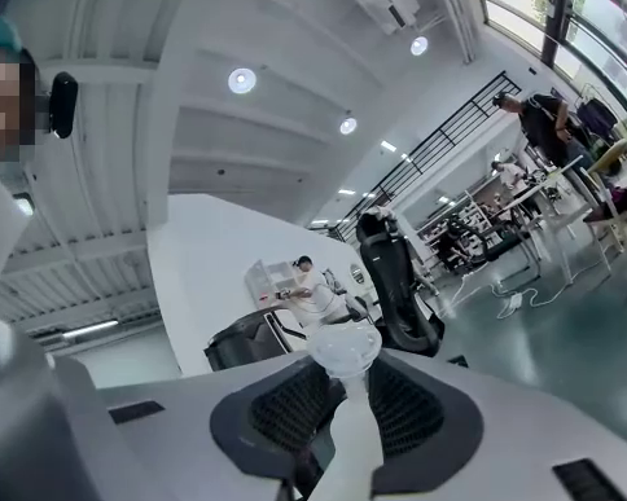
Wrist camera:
Along the camera's viewing axis, the spot at 209,154 is 5.00 m out.
In this image, the depth of the spot at 463,356 is roughly 0.94 m.
The spot at 209,154 and the spot at 193,136 sit about 0.71 m from each other.
The distance between the lens and the spot at 193,136 is 4.34 m.
